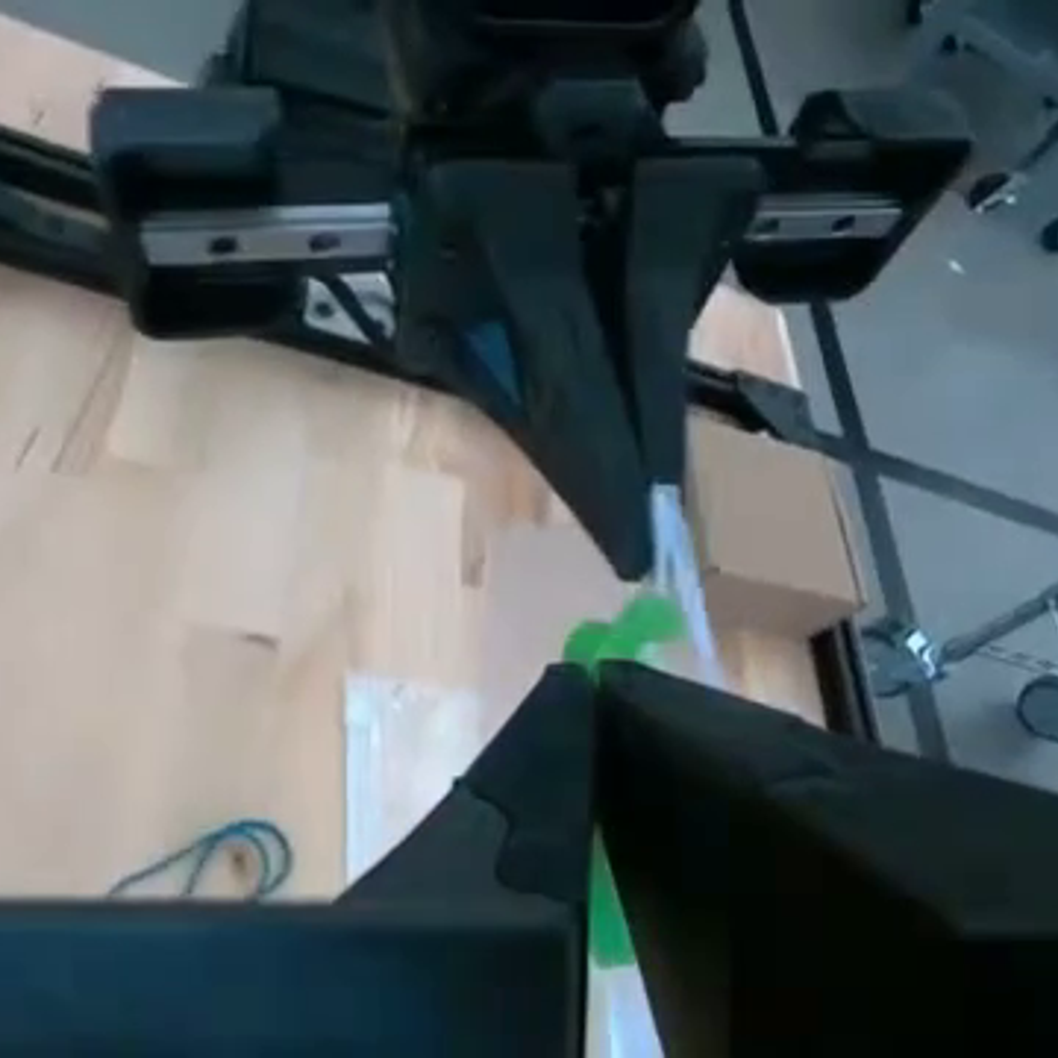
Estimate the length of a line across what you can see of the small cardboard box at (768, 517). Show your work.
Actual size ≈ 11.7 cm
Opposite edges: (753, 437), (792, 633)
Size in pixels = sqrt((792 - 753)^2 + (633 - 437)^2) = 200 px
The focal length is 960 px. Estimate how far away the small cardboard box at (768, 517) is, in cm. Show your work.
Depth = focal length * actual size / size in pixels = 960 * 11.7 / 200 = 56.2 cm
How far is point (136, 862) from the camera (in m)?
0.357
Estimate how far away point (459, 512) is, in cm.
51.0
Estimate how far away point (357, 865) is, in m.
0.392
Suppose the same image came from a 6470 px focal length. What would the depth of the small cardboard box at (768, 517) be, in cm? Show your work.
Depth = focal length * actual size / size in pixels = 6470 * 11.7 / 200 = 378.5 cm
